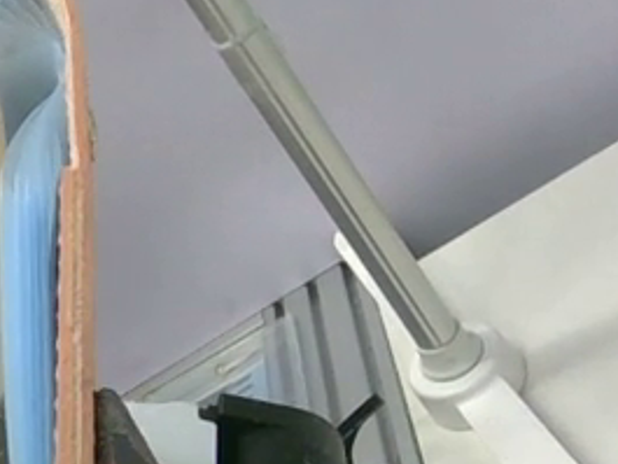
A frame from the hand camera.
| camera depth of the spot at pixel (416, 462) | 585 mm. |
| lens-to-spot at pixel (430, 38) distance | 681 mm. |
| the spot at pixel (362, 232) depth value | 528 mm. |
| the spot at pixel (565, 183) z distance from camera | 687 mm. |
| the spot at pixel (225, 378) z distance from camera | 749 mm. |
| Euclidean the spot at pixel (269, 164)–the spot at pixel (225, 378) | 161 mm. |
